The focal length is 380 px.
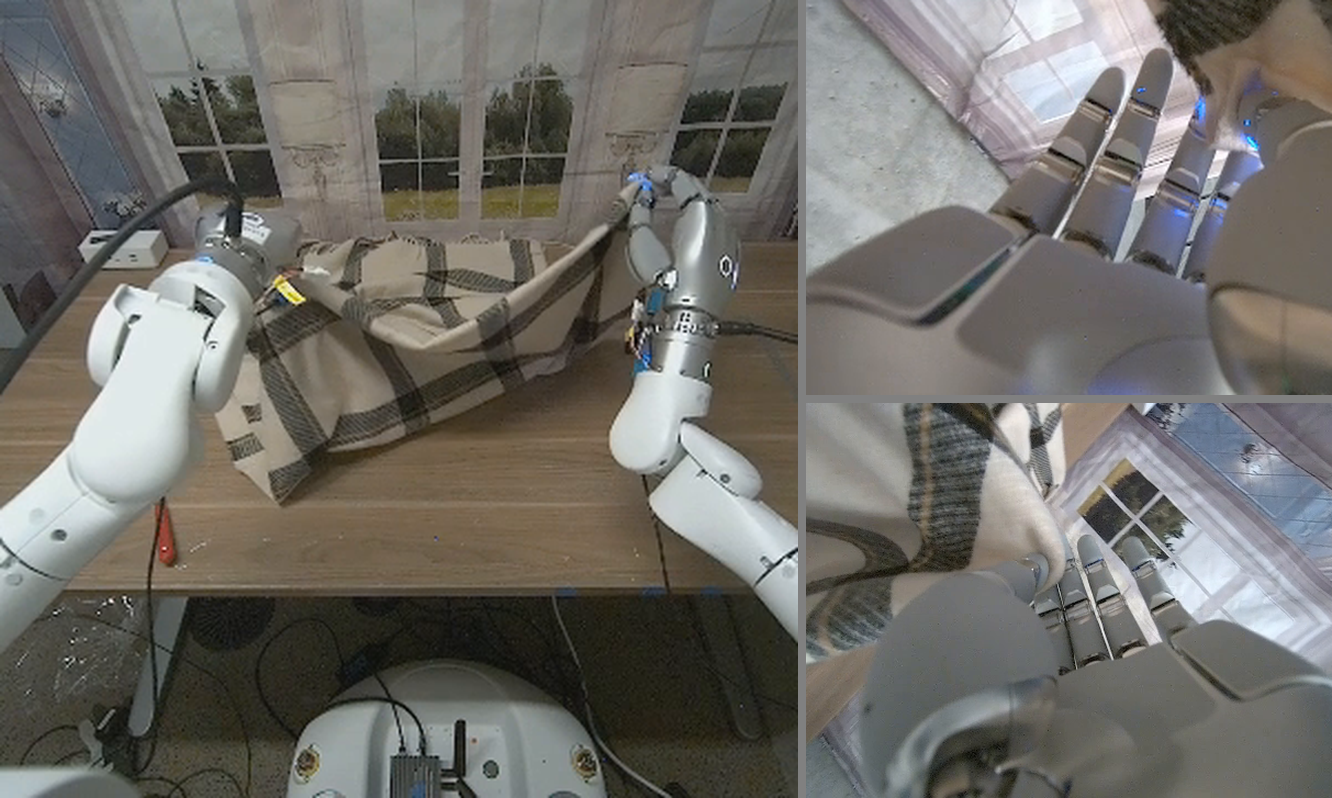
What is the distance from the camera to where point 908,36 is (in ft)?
2.197

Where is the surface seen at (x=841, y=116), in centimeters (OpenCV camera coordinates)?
(-30.8, -11.0, 65.9)

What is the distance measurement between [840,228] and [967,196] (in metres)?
0.241

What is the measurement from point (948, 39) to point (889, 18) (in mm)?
77

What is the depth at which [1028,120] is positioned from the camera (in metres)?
0.755

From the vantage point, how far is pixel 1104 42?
23.45 inches

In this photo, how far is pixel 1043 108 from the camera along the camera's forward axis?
724 millimetres

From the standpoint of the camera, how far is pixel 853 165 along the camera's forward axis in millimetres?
661

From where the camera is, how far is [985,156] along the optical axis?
86.0 cm

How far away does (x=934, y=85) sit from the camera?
73.4 cm

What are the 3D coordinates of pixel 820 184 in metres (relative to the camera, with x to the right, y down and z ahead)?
(-0.309, -0.019, 0.619)

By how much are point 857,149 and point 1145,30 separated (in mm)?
454

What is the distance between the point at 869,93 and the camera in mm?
704

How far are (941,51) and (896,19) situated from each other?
6.6cm

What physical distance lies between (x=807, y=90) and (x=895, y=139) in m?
0.126

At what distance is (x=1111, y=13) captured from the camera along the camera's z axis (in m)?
0.556

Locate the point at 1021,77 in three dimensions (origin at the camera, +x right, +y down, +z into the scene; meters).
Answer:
(-0.071, -0.187, 0.679)
